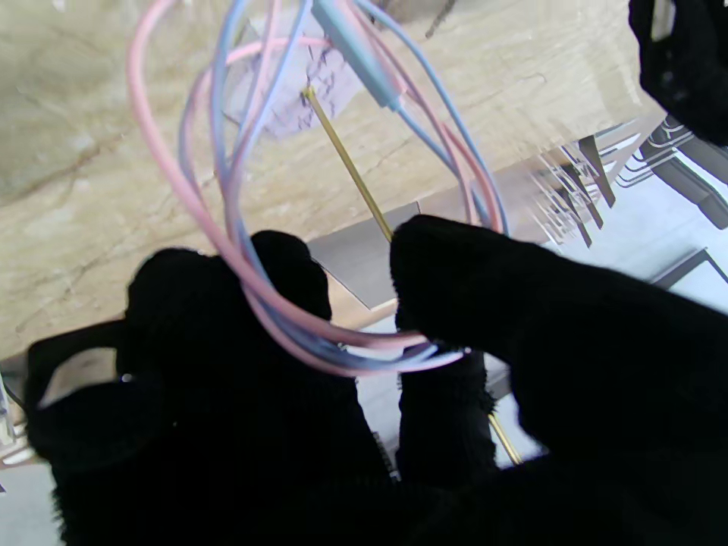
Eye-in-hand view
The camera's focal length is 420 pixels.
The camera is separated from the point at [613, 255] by thirty-four inches.
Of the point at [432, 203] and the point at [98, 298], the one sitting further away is the point at [432, 203].
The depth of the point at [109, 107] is eight inches.
